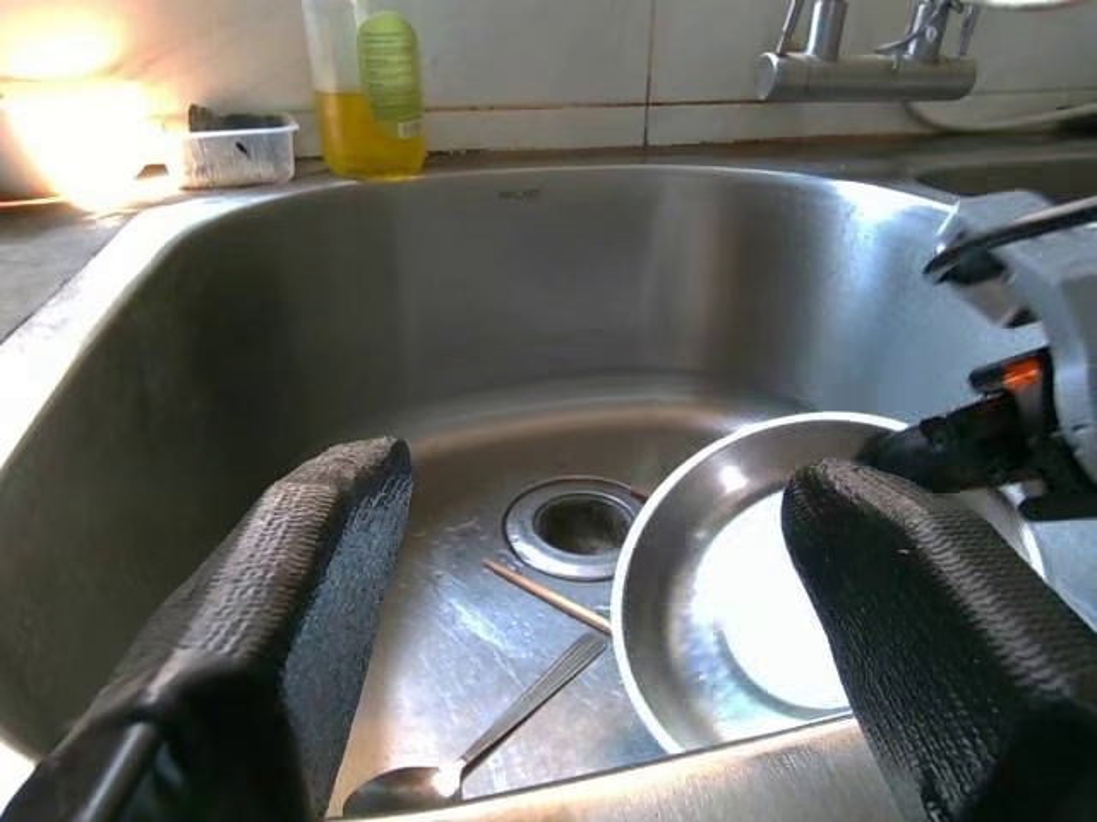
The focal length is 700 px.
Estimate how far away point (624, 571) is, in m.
0.333
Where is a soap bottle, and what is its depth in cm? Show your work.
Position in the image: (364, 43)
Edge pixels: (316, 92), (420, 81)
Apparent size = √((420 - 316)² + (92 - 81)²) = 105 px
True size ≈ 6.5 cm
Distance from the camera = focal length × true size / apparent size = 700 × 6.5 / 105 = 43.3 cm
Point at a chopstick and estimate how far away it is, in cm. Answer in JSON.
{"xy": [545, 595], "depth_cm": 40.5}
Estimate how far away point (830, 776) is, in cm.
9.3
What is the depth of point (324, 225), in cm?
43.5
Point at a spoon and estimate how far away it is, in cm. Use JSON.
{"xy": [405, 788], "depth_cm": 30.2}
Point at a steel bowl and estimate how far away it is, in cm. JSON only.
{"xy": [722, 649], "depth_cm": 33.4}
